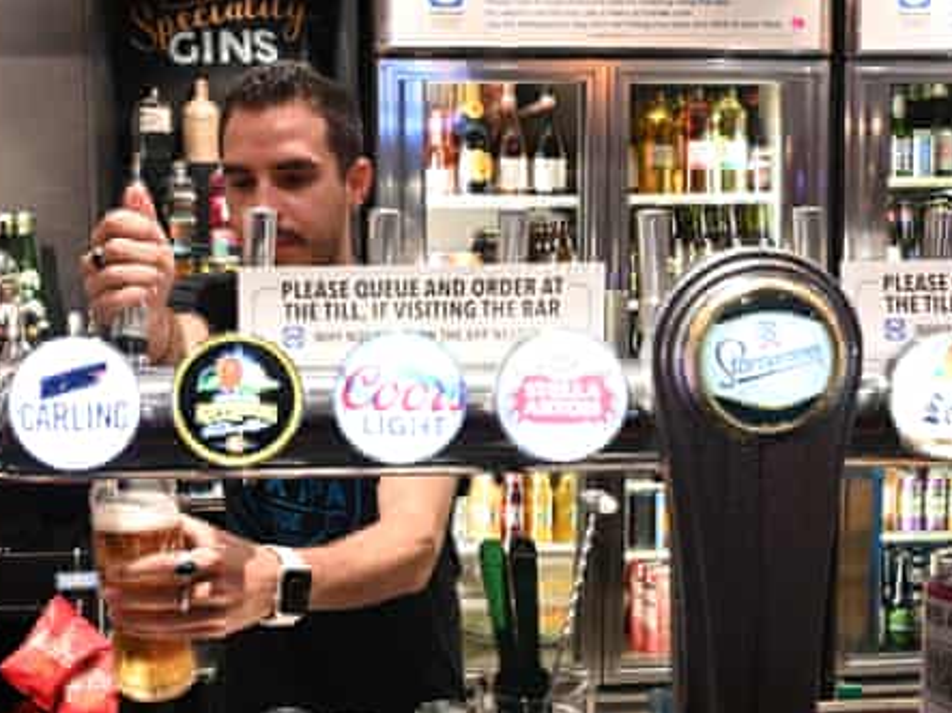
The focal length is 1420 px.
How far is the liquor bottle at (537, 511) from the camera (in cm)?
397.3
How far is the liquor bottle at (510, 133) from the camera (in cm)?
408.6
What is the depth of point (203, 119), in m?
4.070
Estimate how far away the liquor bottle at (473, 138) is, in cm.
406.2
